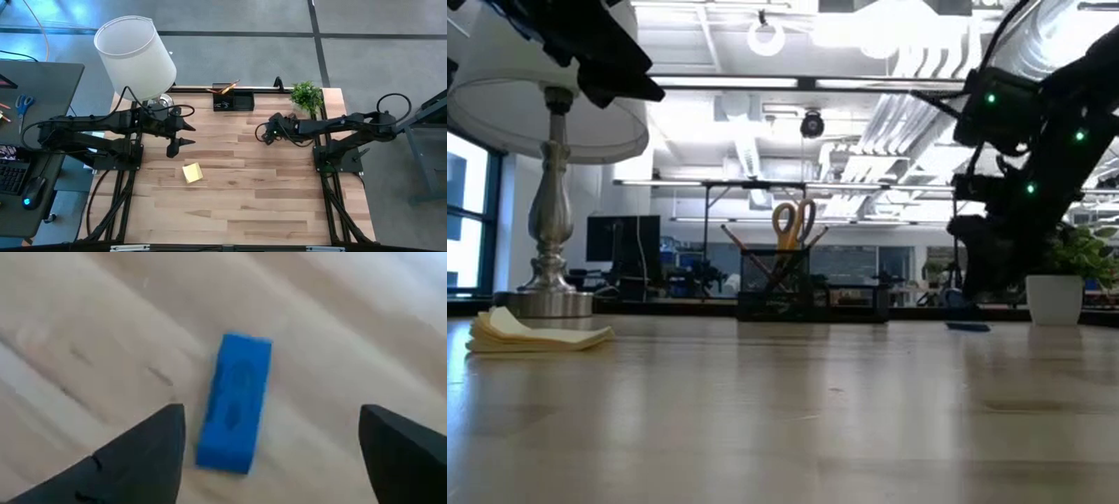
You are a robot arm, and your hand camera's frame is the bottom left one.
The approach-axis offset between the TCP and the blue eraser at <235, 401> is 3.4 cm.
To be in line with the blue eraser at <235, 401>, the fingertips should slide 1.2 cm left.
